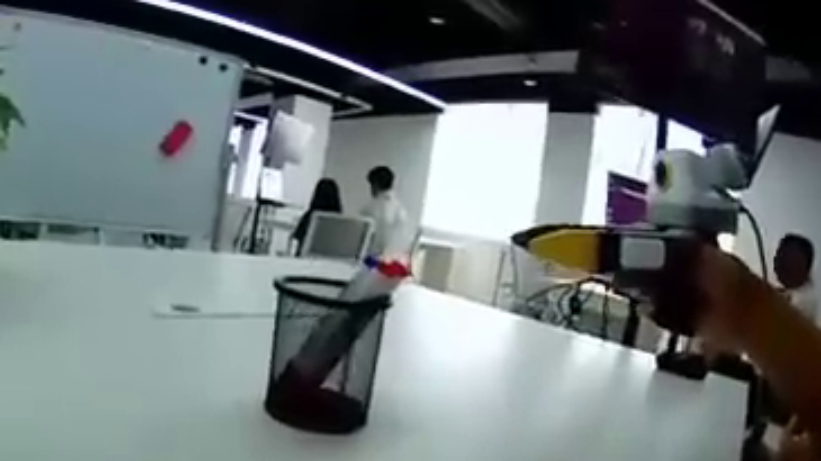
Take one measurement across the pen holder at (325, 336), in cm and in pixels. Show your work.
Real size: about 7.3 cm
Opposite edges: (272, 345), (373, 365)
Size in the image = sqrt((373 - 272)^2 + (365 - 345)^2) = 103 px
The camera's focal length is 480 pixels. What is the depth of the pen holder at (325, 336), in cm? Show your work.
Distance from the camera = focal length * real size / size in the image = 480 * 7.3 / 103 = 34.0 cm
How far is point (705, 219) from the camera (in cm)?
28.9
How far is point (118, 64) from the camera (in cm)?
117.1
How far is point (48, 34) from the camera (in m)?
1.02
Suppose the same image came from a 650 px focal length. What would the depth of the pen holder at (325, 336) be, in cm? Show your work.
Distance from the camera = focal length * real size / size in the image = 650 * 7.3 / 103 = 46.1 cm
